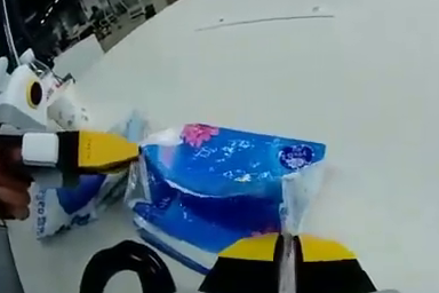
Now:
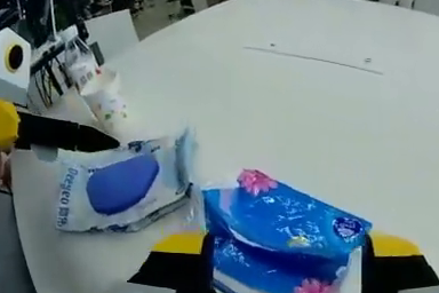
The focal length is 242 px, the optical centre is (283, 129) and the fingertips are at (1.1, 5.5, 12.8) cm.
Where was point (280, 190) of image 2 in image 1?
[222, 135]
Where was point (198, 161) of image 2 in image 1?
[148, 136]
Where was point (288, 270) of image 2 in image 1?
[234, 217]
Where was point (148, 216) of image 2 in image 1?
[102, 201]
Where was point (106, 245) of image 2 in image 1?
[75, 240]
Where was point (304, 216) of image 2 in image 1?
[247, 155]
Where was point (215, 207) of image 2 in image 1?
[155, 163]
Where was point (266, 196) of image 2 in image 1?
[208, 145]
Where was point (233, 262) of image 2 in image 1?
[179, 220]
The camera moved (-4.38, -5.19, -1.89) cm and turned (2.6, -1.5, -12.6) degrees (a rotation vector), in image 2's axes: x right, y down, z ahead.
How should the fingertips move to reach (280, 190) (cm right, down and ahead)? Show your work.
Match in image 1: (222, 135)
Lens distortion: small
Without the rotation = (222, 135) rotated by (-2.6, 1.5, 12.6) degrees = (228, 133)
Disparity in y = 133 - 190 = -57 px
Pixels from centre = 133 - 129 = 4 px
Depth = (focal length · move down - pixels from centre · move ahead) / disparity = (242 · (-5.19) - 4 · (-1.89)) / (-57) = (-1255.98 - (-7.56)) / (-57) = -1248.42 / (-57) = 21.9 cm
Right of the camera = (x - centre x) · depth / focal length = (280 - 283) · 21.9 / 242 = -0.3 cm
Down from the camera = (y - centre y) · depth / focal length = (190 - 129) · 21.9 / 242 = 5.5 cm
Offset = (right, down, depth) - fingertips = (-0.3, 5.5, 21.9) - (1.1, 5.5, 12.8) = (-1.4, 0.0, 9.1) cm
Between the fingers? no
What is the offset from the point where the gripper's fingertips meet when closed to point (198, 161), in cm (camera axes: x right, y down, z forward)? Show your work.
Match in image 1: (148, 136)
Lens distortion: too large to triangulate
Depth by eye ≈ 26.4 cm
Right of the camera ≈ -9.8 cm
Down from the camera ≈ 3.7 cm
Offset = (right, down, depth) - fingertips = (-9.8, 3.7, 26.4) - (1.1, 5.5, 12.8) = (-10.9, -1.8, 13.6) cm
Between the fingers? no
